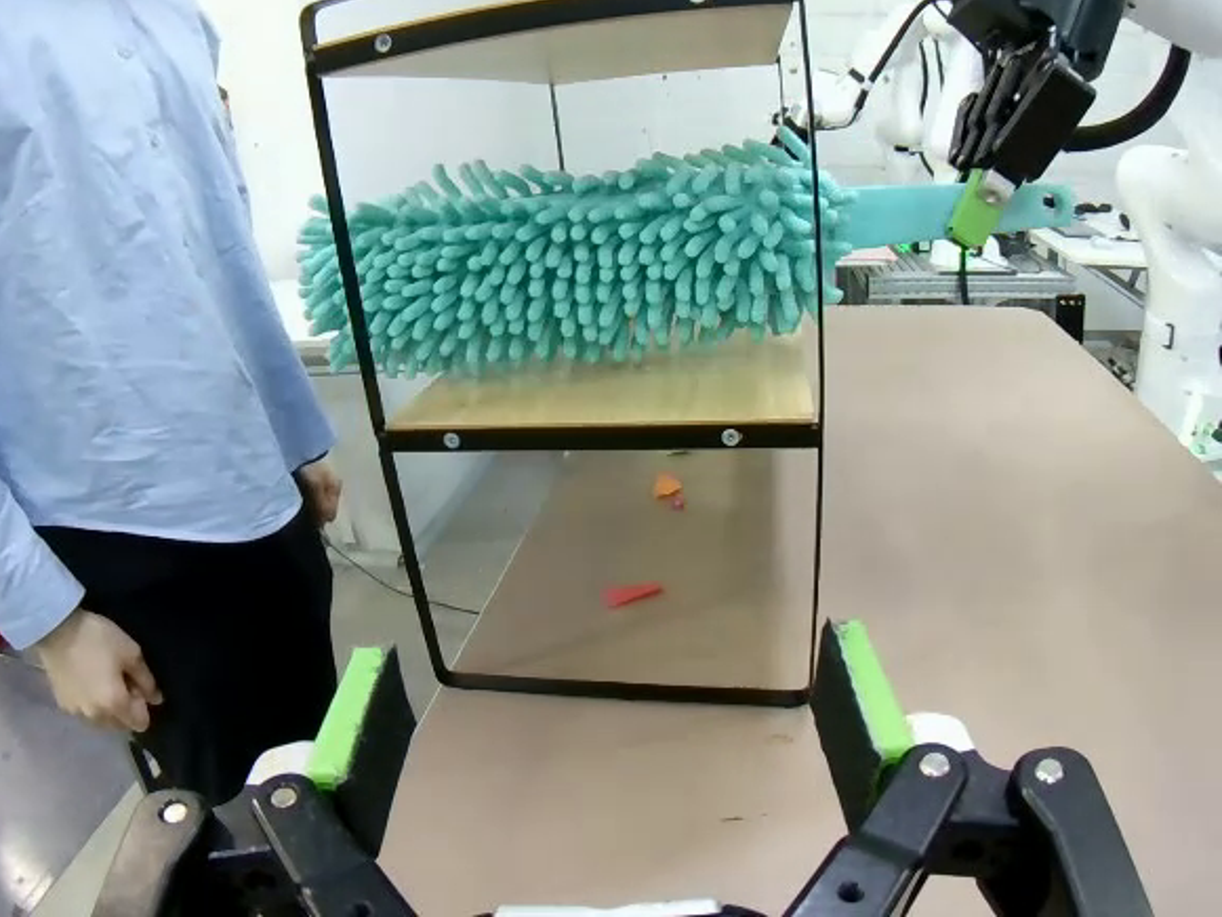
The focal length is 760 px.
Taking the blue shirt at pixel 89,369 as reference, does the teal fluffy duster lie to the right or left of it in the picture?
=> Right
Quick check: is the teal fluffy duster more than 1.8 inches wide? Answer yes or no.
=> Yes
